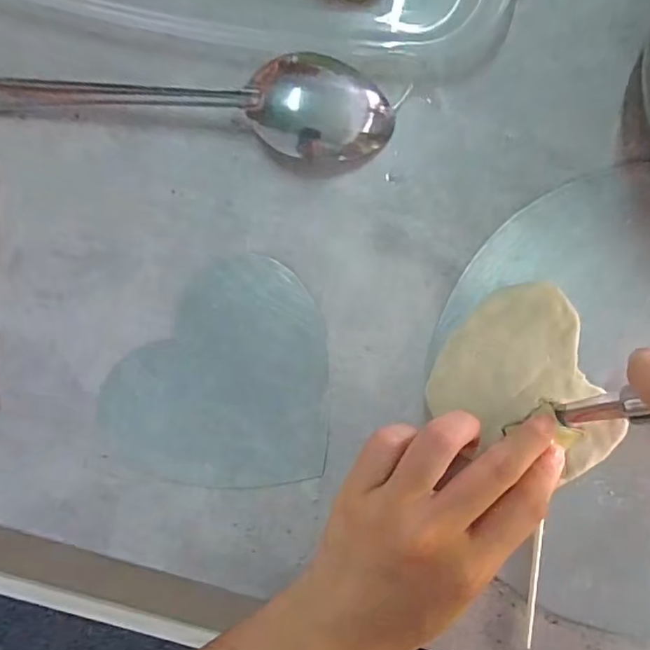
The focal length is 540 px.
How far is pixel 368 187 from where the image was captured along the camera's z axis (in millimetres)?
245

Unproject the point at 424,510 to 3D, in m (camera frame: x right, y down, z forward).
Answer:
(0.036, 0.068, 0.186)

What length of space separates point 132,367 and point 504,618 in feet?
0.687

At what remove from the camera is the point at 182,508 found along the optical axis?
25.1cm

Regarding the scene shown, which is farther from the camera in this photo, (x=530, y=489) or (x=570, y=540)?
(x=570, y=540)

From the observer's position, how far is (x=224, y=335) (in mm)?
253

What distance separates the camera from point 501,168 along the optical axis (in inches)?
9.38

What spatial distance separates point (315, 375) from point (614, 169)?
15.8 cm

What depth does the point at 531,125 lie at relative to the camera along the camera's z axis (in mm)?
237

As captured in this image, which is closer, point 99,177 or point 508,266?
point 508,266

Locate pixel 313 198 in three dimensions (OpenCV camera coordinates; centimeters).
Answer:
(-0.3, -5.3, 24.8)

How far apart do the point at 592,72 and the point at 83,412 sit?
26.9 centimetres

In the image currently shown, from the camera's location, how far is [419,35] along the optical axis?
24.6 cm

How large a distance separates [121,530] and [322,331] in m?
0.132

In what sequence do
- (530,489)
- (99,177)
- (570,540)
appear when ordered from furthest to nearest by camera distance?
(99,177) → (570,540) → (530,489)

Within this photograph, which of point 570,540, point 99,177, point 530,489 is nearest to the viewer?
point 530,489

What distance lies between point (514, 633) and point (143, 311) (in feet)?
0.748

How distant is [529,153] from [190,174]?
0.483 ft

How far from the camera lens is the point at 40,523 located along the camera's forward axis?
262 millimetres

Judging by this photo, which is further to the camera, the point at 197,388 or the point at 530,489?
the point at 197,388

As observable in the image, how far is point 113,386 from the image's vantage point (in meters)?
0.260

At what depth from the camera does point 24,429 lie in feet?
0.869

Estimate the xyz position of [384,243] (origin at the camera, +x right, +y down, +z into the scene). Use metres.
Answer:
(0.028, -0.034, 0.244)
